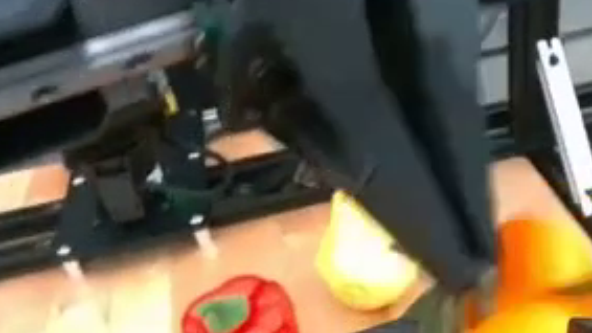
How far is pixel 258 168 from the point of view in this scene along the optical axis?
2.192 feet

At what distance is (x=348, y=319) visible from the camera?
504mm

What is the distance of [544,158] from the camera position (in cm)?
62.9

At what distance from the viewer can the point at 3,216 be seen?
0.686m

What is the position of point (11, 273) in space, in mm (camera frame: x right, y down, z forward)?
(-237, 93, 629)

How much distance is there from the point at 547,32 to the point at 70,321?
0.470 m

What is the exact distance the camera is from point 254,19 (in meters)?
0.154

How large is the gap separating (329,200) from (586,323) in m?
0.541

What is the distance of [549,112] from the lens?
1.927 ft

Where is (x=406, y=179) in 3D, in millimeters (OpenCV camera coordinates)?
(25, 3, 151)

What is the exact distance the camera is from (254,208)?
2.054ft

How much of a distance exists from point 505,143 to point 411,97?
0.518m

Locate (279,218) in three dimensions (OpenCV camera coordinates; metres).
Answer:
(-0.013, 0.048, 0.631)

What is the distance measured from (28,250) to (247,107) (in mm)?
516

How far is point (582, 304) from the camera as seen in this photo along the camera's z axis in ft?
0.451

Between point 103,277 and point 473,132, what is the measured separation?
1.661 feet

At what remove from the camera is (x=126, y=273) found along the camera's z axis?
0.604 m
